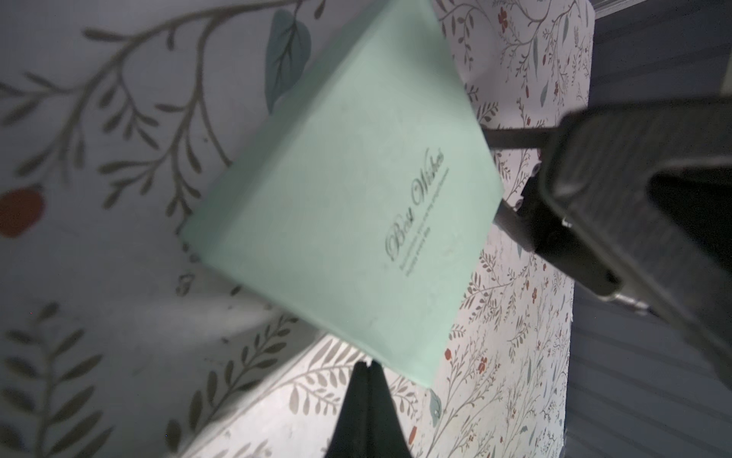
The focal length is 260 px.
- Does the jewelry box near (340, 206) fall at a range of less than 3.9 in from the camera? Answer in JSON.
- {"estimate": true}
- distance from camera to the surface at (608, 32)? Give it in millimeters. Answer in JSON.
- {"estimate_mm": 385}
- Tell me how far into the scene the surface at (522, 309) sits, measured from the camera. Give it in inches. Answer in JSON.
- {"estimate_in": 10.7}
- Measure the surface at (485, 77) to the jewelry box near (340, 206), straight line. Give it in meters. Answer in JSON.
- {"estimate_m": 0.161}
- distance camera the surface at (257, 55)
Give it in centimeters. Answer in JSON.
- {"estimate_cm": 8.0}
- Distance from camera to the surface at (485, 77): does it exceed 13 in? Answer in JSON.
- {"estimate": false}
